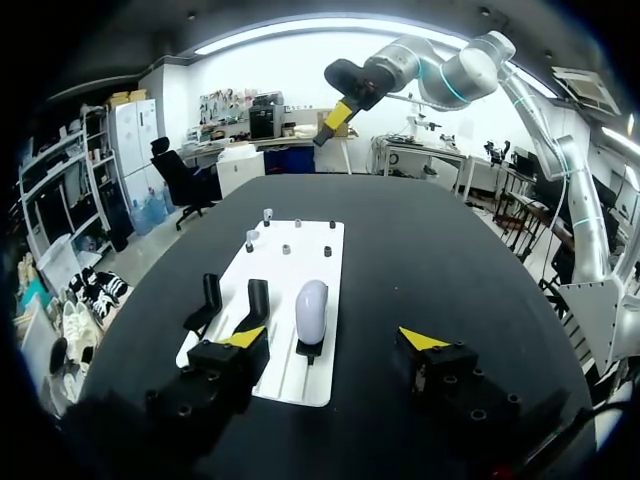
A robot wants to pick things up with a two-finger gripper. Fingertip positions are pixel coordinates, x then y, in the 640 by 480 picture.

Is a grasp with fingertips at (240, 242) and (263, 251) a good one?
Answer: Yes

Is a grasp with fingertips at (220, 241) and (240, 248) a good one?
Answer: No

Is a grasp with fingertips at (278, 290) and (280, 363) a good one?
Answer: No

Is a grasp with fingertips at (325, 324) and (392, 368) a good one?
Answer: No

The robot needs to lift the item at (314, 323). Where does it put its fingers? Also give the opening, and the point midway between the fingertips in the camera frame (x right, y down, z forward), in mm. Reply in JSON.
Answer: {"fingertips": [[286, 321], [338, 325]], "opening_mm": 46, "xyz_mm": [-20, 63, 176]}

